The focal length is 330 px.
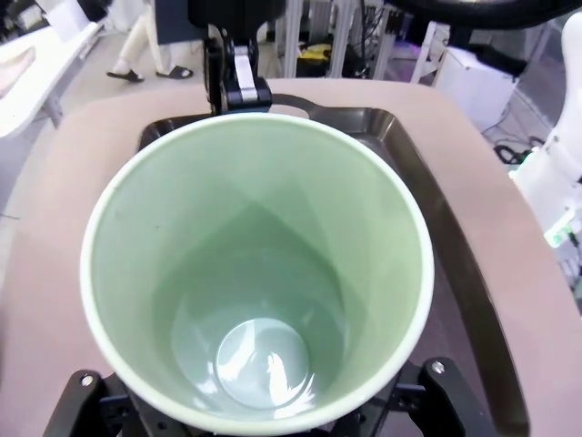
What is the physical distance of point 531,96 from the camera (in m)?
2.333

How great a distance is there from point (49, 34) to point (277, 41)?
1.681 m

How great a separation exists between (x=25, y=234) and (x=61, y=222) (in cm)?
4.8

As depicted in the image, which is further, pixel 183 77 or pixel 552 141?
pixel 183 77

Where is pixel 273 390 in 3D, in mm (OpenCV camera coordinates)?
(-6, 85, 157)

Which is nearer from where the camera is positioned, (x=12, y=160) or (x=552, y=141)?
(x=552, y=141)

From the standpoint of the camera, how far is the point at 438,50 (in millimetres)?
2058

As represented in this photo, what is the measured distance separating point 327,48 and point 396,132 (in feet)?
6.003

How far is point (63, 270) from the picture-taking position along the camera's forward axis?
0.252m

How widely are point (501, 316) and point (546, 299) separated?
7.7 centimetres

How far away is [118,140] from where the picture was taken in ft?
1.161

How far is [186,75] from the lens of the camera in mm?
2026

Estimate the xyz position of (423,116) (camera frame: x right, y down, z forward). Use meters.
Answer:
(0.197, -0.154, 0.423)

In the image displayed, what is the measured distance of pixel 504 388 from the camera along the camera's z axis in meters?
0.198

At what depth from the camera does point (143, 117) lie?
380mm

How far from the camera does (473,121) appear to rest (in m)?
1.848

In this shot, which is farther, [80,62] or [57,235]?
[80,62]
